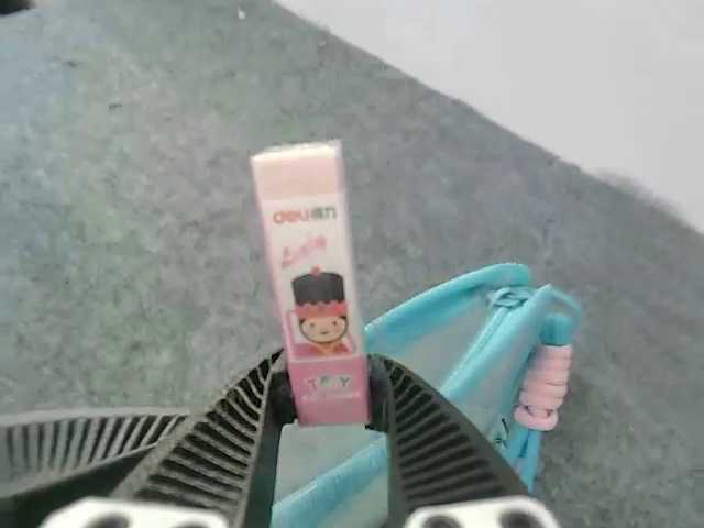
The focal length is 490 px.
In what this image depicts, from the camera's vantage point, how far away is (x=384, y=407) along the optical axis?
4.57 inches

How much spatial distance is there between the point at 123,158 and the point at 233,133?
0.272ft

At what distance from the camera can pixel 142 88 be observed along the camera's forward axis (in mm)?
406

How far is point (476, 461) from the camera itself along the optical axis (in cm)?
9.1

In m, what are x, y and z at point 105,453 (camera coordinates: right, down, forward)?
(-0.073, 0.054, 0.143)

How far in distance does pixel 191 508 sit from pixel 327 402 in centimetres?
4.5

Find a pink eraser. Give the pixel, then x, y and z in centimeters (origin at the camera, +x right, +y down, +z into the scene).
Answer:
(310, 276), at (-1.1, 0.3, 10.9)

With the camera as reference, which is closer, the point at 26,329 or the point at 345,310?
the point at 345,310

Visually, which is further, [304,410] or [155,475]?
[304,410]

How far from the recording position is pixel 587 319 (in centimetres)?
29.5

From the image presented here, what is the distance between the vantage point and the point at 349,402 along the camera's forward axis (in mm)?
118

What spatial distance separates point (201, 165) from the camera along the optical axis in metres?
0.366

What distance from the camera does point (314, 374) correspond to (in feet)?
0.379

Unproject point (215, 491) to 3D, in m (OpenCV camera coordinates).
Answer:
(-0.024, 0.038, 0.083)

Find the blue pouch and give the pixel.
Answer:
(484, 329)

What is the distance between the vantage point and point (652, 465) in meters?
0.244

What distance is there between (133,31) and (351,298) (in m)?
0.452

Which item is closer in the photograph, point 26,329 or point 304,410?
point 304,410

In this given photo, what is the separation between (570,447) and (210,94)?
36.9 cm
